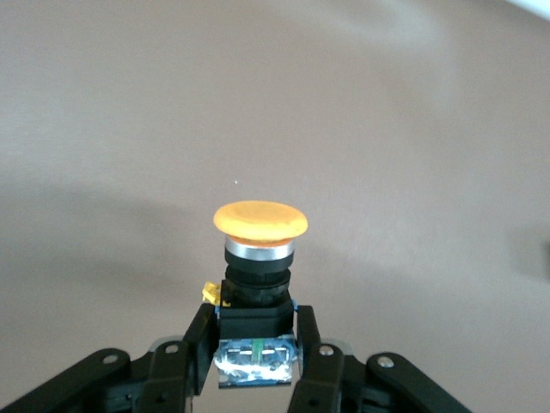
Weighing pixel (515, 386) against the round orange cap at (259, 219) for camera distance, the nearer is the round orange cap at (259, 219).
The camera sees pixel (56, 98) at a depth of 29.0 centimeters.
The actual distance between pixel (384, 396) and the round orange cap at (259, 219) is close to 7.3 centimeters.
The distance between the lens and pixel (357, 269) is 34.0 centimeters.
